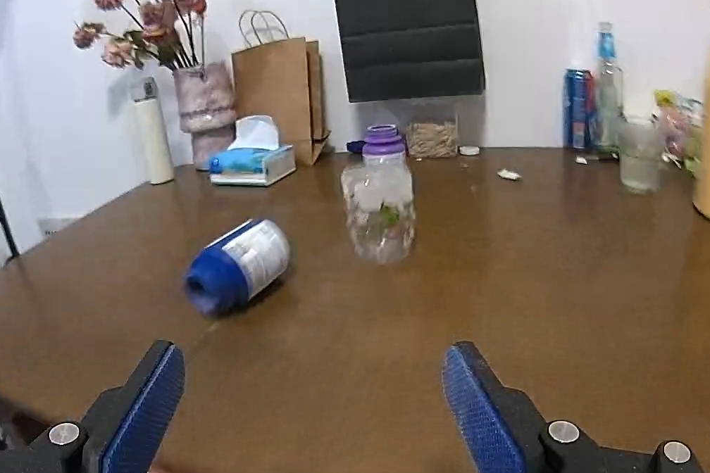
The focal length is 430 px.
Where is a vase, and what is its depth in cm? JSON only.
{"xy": [205, 93], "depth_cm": 88.4}
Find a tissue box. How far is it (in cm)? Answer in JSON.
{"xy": [279, 162], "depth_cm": 78.8}
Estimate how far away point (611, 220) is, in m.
0.45
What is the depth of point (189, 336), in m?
0.36
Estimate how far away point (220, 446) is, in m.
0.24
